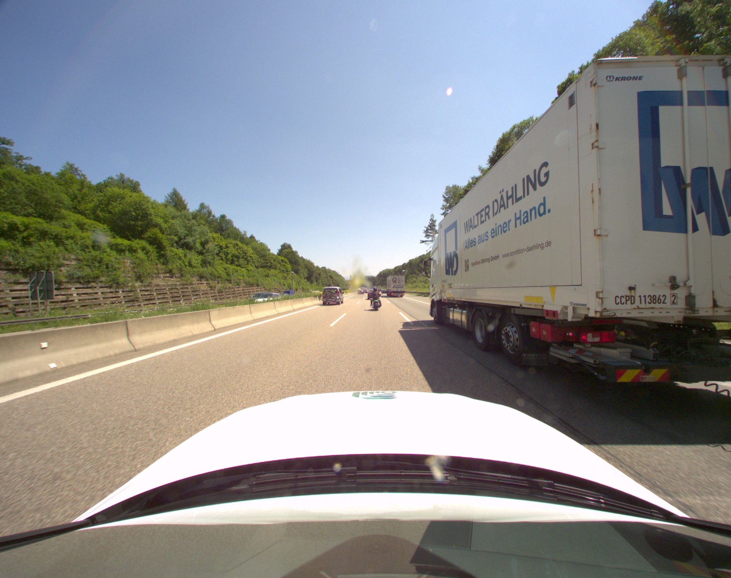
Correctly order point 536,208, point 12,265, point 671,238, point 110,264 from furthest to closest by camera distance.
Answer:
point 110,264 > point 12,265 > point 536,208 > point 671,238

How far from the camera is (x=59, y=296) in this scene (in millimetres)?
25609

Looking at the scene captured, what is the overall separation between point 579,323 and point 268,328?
1000 cm

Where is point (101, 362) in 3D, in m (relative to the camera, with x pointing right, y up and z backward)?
(-5.80, -1.60, -5.90)

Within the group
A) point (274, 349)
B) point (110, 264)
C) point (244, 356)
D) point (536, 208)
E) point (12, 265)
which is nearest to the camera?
point (536, 208)

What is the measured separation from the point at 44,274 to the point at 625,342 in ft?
115

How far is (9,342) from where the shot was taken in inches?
190

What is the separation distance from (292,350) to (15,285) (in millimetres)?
31562

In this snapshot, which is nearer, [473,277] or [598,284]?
[598,284]

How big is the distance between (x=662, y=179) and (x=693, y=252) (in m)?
0.72

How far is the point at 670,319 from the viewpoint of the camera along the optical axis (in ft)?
8.64

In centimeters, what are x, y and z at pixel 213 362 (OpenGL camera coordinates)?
(-328, -156, -571)

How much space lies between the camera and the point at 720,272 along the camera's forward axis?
2.53 meters

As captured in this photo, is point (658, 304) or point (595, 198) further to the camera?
point (595, 198)

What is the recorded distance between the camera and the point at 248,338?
8.68 m

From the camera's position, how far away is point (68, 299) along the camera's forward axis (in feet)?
86.0

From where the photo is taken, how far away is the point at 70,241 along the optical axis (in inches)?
1114

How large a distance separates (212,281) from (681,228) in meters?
57.8

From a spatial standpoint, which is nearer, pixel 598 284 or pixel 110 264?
pixel 598 284

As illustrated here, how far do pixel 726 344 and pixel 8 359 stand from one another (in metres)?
10.3

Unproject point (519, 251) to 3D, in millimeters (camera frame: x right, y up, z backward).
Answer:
(2571, 605, -4710)

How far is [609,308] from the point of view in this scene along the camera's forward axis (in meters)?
2.96

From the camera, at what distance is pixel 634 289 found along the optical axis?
2.64 meters
